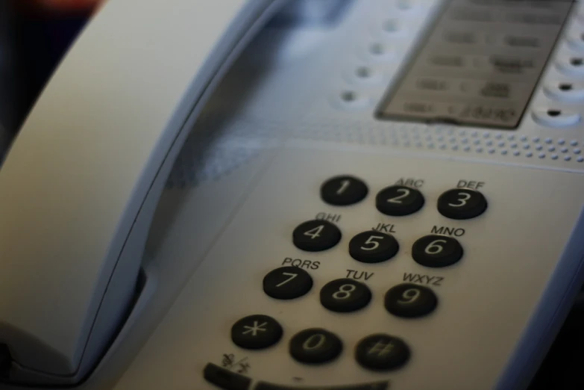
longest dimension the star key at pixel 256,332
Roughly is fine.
1cm.
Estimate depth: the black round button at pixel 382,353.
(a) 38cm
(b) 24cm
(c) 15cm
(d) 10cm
b
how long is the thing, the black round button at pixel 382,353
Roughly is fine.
1cm.
